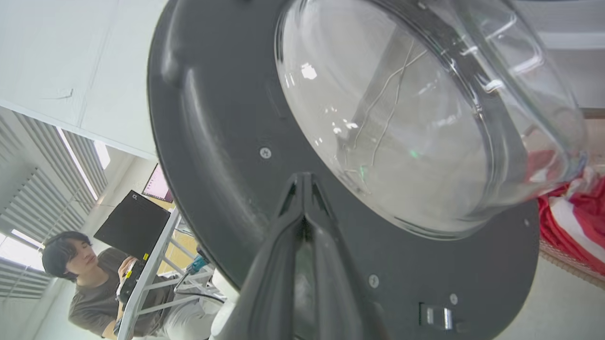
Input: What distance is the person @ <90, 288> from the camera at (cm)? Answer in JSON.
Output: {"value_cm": 93.0}
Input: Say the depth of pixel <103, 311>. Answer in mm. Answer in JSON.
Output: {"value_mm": 893}
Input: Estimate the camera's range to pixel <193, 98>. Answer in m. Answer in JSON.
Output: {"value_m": 0.139}
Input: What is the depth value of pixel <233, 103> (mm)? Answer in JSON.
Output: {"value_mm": 147}
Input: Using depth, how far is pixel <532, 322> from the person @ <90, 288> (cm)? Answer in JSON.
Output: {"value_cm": 142.4}
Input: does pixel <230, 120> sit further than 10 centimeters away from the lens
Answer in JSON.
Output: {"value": true}
